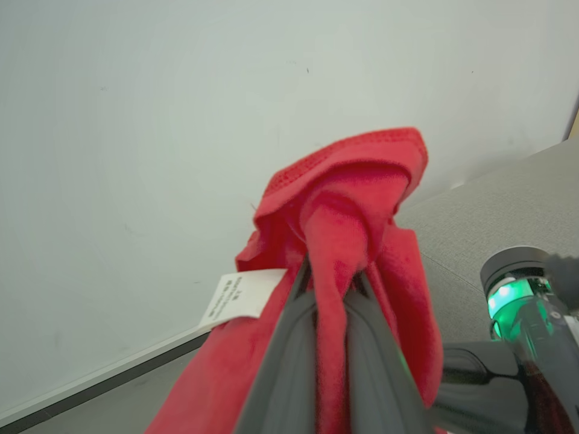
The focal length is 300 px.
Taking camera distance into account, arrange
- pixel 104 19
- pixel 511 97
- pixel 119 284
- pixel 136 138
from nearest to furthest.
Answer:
pixel 104 19 < pixel 136 138 < pixel 119 284 < pixel 511 97

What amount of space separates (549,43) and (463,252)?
1.058m

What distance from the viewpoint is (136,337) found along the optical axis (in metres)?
0.691

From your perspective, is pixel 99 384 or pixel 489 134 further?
pixel 489 134

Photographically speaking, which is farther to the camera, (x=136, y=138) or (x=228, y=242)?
(x=228, y=242)

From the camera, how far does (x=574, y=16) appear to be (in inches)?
36.90

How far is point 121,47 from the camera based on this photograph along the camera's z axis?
1.564ft

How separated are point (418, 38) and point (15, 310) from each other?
40.46 inches

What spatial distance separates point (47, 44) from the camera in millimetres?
437

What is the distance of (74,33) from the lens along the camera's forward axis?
44.6cm

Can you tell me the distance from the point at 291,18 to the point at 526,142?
120.3 cm

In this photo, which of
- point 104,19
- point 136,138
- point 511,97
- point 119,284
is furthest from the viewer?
point 511,97

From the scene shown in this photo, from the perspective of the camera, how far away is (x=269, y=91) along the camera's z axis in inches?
23.85

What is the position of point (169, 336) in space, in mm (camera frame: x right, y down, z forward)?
(-288, 289, 732)

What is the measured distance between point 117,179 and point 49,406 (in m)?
0.526

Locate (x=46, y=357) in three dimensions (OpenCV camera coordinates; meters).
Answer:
(-0.486, 0.283, 0.613)

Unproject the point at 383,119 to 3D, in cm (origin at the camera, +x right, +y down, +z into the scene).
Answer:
(24.9, -26.0, 76.7)

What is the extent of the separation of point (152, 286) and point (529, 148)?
156.4cm

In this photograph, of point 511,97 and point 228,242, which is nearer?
point 228,242

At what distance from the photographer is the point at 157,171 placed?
57.2cm

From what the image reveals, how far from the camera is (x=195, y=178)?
1.998 ft

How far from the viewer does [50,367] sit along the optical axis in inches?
24.61

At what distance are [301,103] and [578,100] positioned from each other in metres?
1.466
